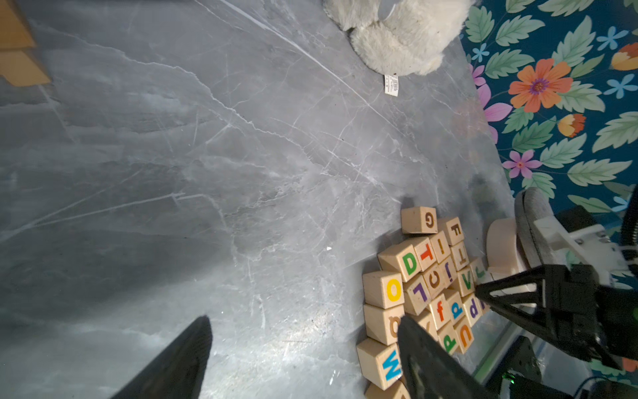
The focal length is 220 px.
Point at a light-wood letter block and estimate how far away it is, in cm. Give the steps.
Position in the image: (382, 283)
Edge pixels: (364, 292), (402, 286)
Size in the image = sqrt((402 - 364)^2 + (292 - 286)^2) = 38 px
True size ≈ 4.0 cm
Depth = focal length * true size / size in the image = 220 * 4.0 / 38 = 23.2 cm
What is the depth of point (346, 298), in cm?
23.3
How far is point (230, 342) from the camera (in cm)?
17.7
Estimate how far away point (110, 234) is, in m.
0.155
